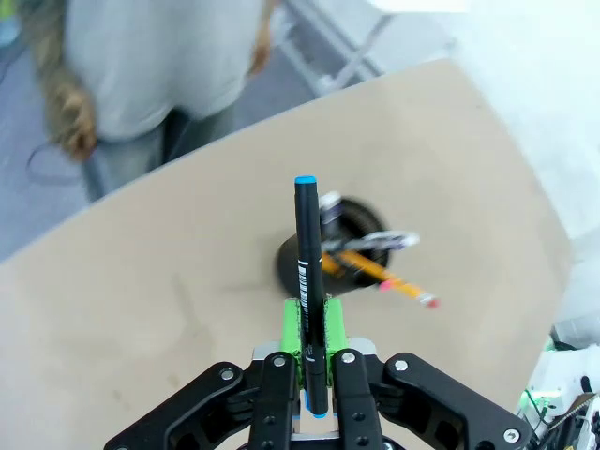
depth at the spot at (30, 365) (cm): 23.1
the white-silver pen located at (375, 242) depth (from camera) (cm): 28.6
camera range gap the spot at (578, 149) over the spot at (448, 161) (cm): 68.3
